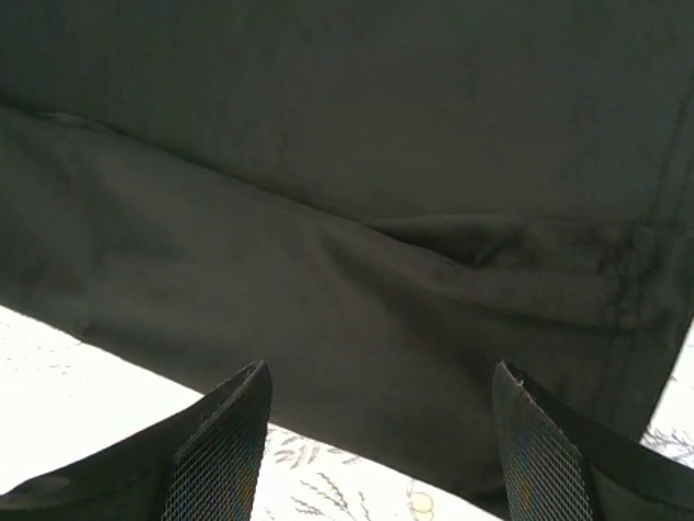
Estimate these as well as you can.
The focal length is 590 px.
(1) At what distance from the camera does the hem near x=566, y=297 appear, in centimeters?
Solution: 19.4
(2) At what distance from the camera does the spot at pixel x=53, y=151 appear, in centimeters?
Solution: 27.4
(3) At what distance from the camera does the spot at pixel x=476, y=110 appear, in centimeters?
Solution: 20.0
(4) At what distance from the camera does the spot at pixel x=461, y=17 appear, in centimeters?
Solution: 19.8
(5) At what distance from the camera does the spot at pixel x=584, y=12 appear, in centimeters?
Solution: 18.3
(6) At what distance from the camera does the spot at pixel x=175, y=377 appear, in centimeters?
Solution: 26.6
